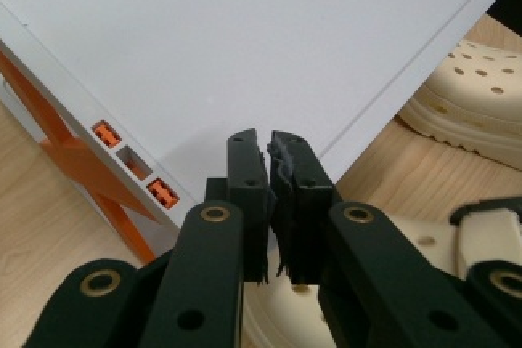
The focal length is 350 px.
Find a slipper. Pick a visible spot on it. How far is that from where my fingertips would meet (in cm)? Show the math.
Where the fingertips would meet: pixel (259, 178), depth ≈ 11.4 cm
Slipper: pixel (489, 105), depth ≈ 30.8 cm
Ahead = object depth − fingertip depth = 30.8 − 11.4 = 19.4 cm
Right of the fingertips ≈ 22.2 cm
Down from the fingertips ≈ -5.3 cm
Distance = √(ahead² + right² + down²) = √(19.4² + 22.2² + (-5.3)²) = 30.0 cm
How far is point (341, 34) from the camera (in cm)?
15.0
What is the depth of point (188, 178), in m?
0.103
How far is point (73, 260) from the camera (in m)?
0.248
